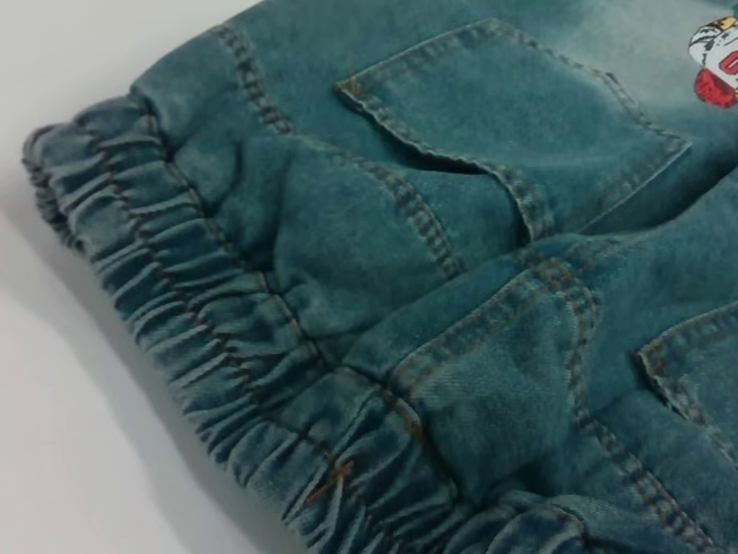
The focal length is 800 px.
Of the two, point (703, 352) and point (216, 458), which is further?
point (703, 352)

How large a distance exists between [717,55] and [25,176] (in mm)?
346

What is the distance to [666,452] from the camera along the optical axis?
0.846ft

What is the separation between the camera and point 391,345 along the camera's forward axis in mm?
250

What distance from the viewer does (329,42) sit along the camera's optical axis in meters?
0.32

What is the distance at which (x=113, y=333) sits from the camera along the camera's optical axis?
0.25 meters

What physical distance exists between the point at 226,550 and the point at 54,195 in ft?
0.40

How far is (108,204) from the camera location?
25.0 cm

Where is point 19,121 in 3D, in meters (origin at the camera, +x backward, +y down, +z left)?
(-0.280, -0.053, 0.120)

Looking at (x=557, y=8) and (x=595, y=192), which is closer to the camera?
(x=595, y=192)

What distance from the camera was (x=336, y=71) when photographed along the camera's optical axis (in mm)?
317

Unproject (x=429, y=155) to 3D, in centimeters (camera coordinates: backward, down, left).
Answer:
(-30.8, -4.7, -2.3)

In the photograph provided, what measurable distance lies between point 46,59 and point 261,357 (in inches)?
5.67

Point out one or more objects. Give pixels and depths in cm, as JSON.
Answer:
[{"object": "gathered waist", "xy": [187, 309], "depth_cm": 24.7}]

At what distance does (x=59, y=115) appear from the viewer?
0.29 m

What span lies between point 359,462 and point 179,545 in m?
0.06

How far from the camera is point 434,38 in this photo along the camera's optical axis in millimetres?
349

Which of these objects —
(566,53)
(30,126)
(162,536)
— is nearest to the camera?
(162,536)
